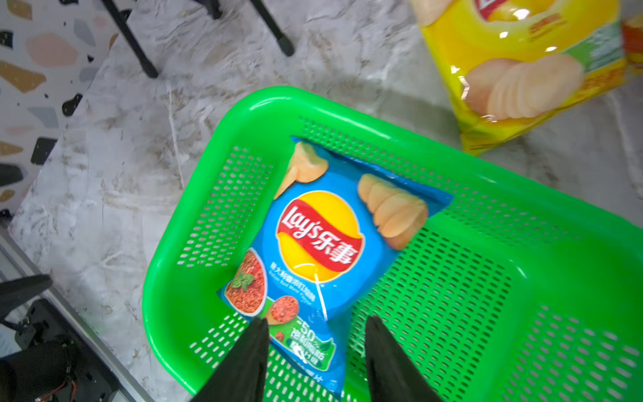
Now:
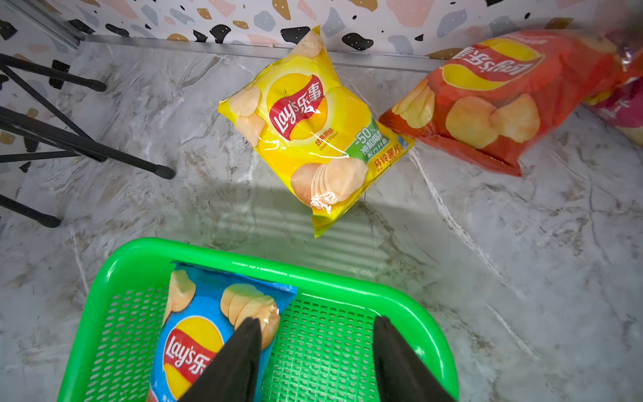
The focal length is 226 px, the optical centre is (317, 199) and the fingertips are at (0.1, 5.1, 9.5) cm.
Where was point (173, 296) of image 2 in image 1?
[299, 166]
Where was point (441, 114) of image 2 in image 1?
out of view
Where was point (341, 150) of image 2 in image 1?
[562, 47]
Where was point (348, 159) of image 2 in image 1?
[567, 61]
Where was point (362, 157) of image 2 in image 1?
[585, 64]
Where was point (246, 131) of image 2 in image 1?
[423, 3]
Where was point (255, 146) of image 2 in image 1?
[428, 26]
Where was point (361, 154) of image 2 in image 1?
[586, 59]
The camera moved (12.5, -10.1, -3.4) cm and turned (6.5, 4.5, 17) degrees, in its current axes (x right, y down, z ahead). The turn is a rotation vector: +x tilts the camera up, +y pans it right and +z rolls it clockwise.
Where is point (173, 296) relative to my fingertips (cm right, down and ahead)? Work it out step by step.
In image 1: (299, 166)
Lens distortion: small
Without the rotation = (299, 166) rotated by (-6.5, -4.5, -17) degrees = (276, 201)
Shift in x = 276 - 173 = 103 px
Pixels from centre = 276 - 317 = -41 px
Depth = (focal length * move right - pixels from centre * move ahead) / shift = (226 * 12.5 - (-41) * (-3.4)) / 103 = (2825 - 139.4) / 103 = 2685.6 / 103 = 26.1 cm
Right of the camera ≈ -16.7 cm
Down from the camera ≈ 10.5 cm
Offset = (right, down, depth) - fingertips = (-16.7, 10.5, 26.1) - (0.1, 5.1, 9.5) = (-16.8, 5.4, 16.6) cm
Between the fingers? no
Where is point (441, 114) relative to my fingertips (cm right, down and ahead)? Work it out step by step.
In image 1: out of view, so can't triangulate
Depth ≈ 22.9 cm
Right of the camera ≈ 12.6 cm
Down from the camera ≈ -8.0 cm
Offset = (right, down, depth) - fingertips = (12.6, -8.0, 22.9) - (0.1, 5.1, 9.5) = (12.5, -13.1, 13.4) cm
Between the fingers? no
